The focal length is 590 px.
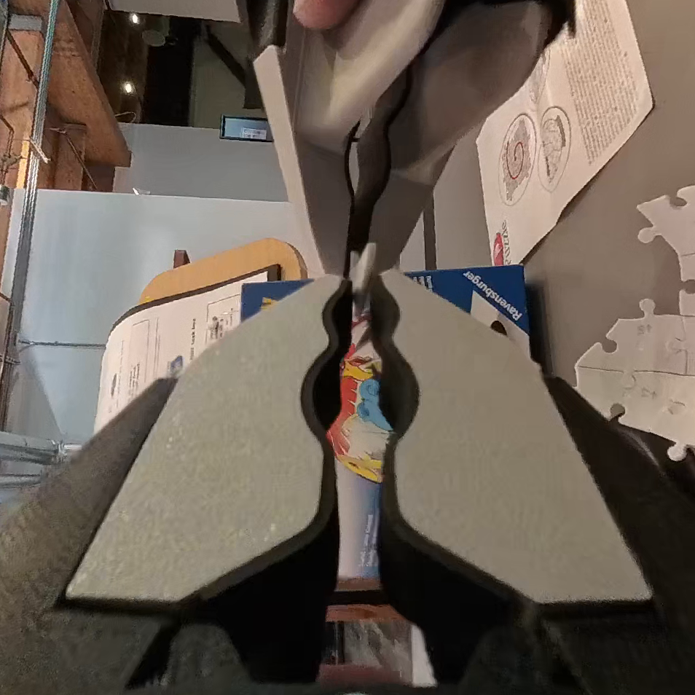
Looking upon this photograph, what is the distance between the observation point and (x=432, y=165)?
0.158m

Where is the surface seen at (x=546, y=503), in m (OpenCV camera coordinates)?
(0.025, 0.019, 0.074)

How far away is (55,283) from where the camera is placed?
497.0 cm

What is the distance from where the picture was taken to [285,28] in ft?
0.458

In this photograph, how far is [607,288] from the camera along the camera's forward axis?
304 millimetres

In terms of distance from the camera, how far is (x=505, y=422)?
8.6cm

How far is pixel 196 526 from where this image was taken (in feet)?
0.237

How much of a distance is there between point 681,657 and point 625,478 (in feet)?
0.076

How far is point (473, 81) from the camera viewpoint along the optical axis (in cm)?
13.8

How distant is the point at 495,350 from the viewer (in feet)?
0.329

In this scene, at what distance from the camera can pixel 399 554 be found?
0.071 metres

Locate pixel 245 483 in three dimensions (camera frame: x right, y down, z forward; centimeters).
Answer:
(-1.3, 1.8, 7.7)

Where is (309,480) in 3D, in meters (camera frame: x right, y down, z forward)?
(-0.005, 0.017, 0.078)
